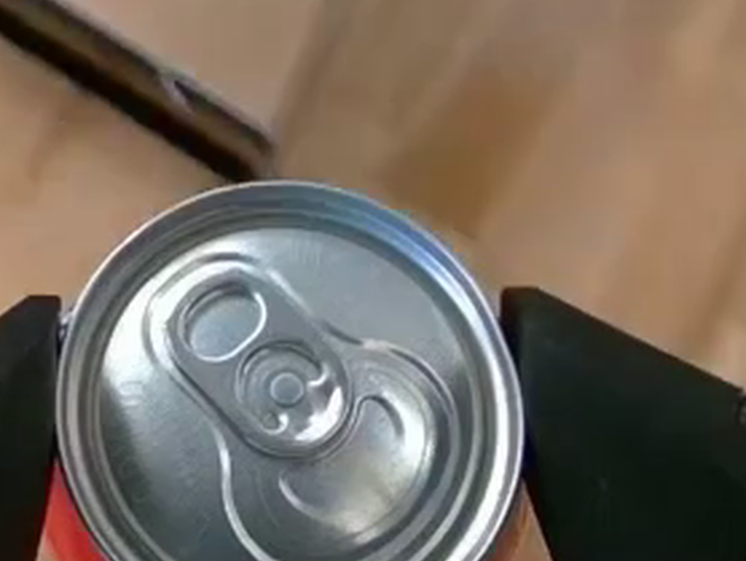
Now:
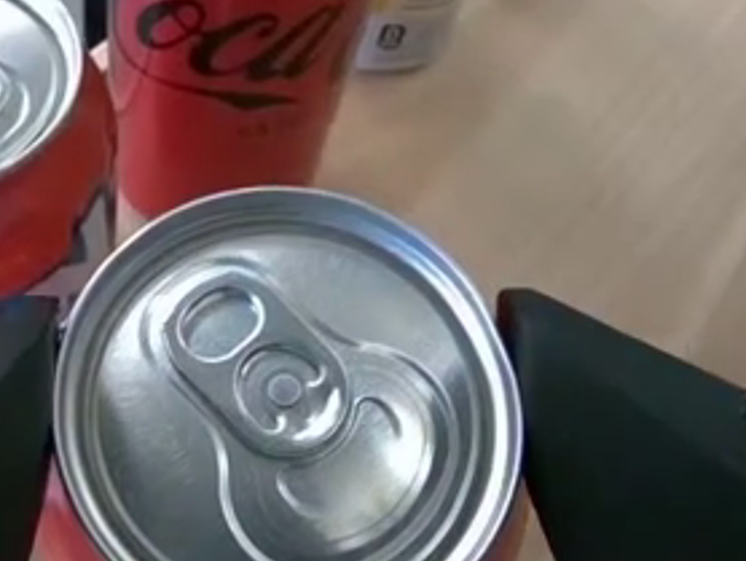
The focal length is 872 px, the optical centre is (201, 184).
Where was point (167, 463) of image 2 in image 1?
moved
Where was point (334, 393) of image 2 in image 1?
moved
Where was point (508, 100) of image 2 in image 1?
out of view
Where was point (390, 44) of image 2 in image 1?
out of view
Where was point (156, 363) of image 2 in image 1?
moved
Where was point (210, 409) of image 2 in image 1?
moved
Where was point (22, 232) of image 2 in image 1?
out of view
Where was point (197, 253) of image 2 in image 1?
moved
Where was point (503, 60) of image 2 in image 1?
out of view
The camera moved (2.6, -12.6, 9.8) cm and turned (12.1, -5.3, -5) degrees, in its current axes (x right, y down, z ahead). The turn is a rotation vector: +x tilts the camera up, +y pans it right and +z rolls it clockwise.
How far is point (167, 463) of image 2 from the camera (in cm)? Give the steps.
Match in image 1: it moved, so can't triangulate
Estimated depth ≈ 8.9 cm
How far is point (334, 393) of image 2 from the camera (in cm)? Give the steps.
Match in image 1: it moved, so can't triangulate
Estimated depth ≈ 9.2 cm
